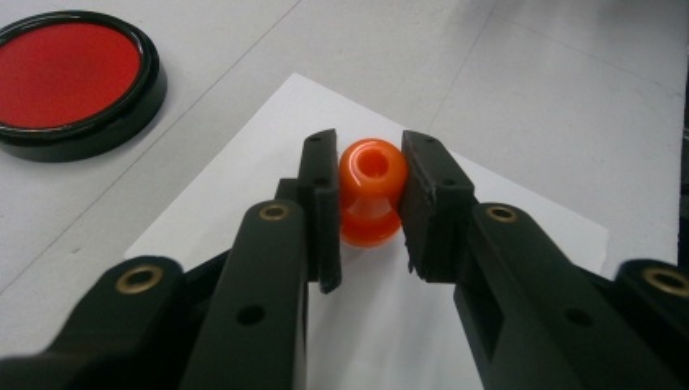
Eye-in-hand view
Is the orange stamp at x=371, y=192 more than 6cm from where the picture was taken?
yes

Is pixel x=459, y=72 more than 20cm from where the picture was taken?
no

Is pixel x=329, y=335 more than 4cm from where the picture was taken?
yes

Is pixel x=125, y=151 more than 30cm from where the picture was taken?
no

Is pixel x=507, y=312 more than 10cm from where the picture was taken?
no

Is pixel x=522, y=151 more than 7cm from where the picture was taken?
yes

